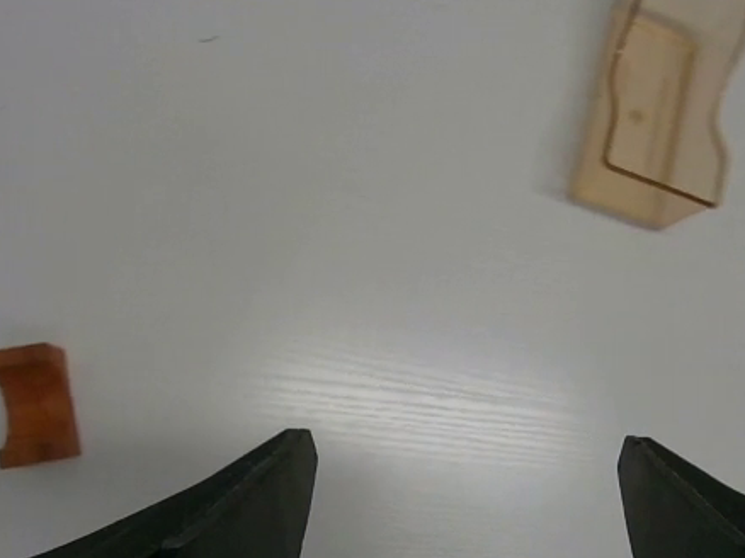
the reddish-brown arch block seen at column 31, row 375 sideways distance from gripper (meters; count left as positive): 0.225
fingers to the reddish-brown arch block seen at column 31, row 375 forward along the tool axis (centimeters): 13.6
